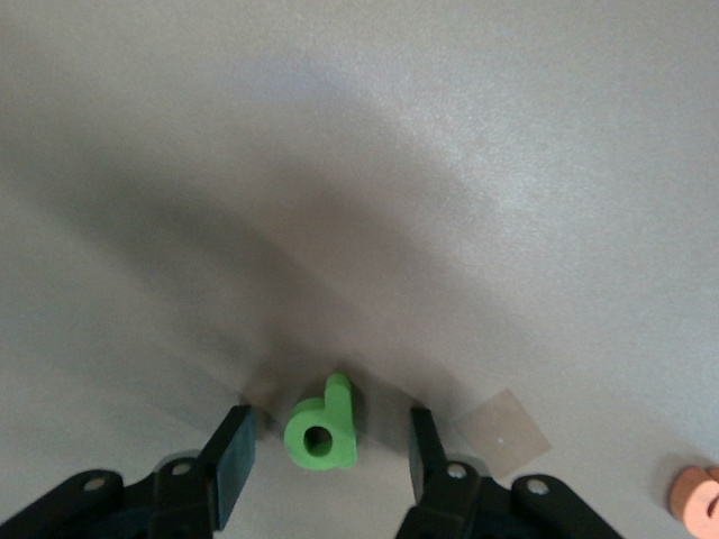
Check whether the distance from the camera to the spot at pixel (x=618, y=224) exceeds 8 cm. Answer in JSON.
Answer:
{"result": true}
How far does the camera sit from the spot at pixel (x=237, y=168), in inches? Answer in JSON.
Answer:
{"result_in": 5.3}
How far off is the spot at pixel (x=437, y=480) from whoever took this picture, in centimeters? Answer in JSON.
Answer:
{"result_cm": 11.0}
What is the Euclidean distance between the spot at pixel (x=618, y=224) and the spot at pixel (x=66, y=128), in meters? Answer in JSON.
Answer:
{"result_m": 0.175}
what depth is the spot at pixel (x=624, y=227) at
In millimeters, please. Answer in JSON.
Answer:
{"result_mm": 136}
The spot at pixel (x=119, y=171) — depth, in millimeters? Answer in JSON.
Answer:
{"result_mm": 136}
